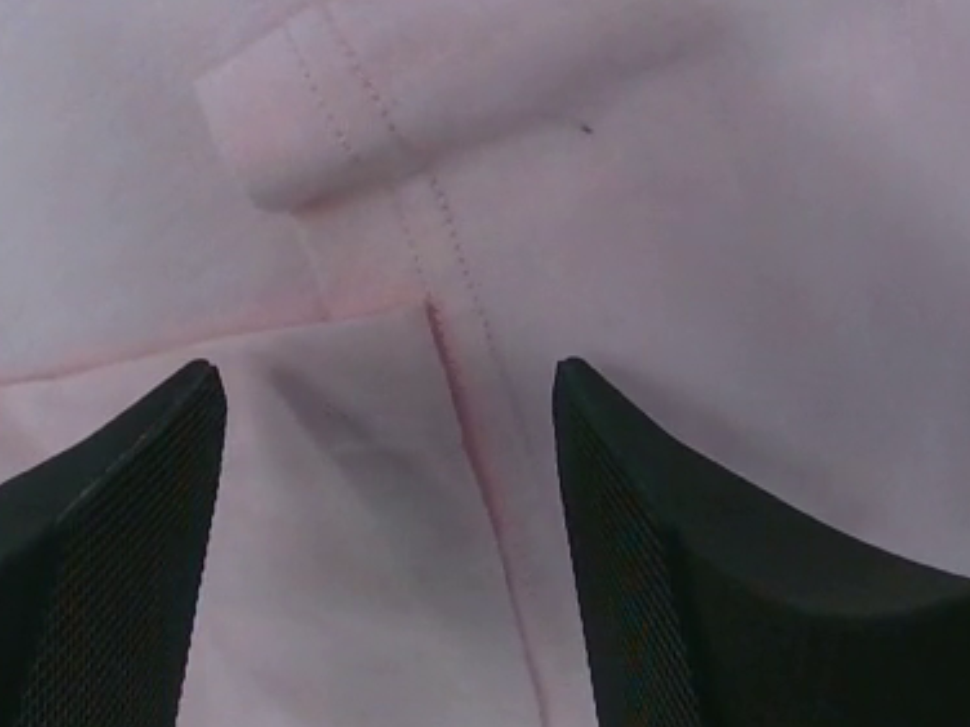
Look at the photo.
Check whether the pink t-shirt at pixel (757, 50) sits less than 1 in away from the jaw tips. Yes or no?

no

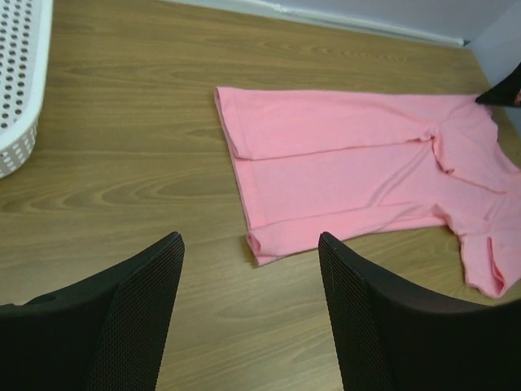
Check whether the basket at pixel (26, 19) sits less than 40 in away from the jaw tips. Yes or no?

yes

